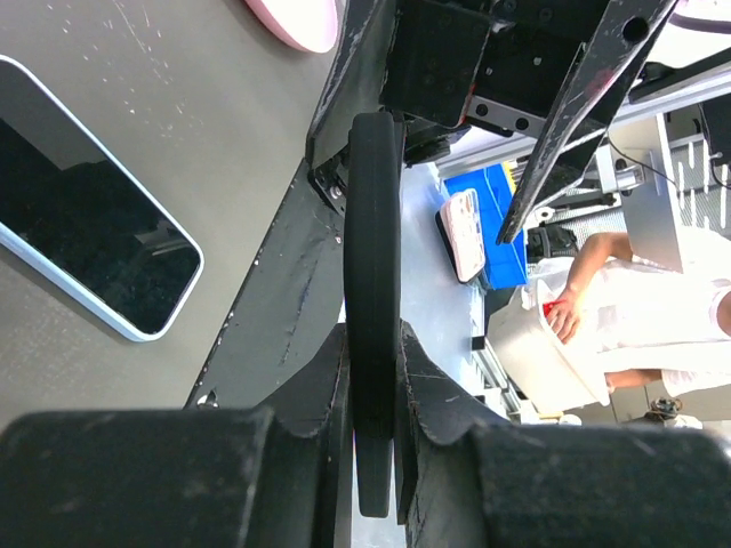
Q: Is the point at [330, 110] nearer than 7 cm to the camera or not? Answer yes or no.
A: no
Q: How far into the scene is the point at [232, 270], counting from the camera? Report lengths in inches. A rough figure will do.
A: about 13 in
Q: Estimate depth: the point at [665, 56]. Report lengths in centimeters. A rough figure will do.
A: about 40 cm
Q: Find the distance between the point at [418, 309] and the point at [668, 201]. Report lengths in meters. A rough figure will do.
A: about 0.63 m
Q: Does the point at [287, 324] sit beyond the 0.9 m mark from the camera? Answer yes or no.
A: no
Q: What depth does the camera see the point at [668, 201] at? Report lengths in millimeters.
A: about 898 mm
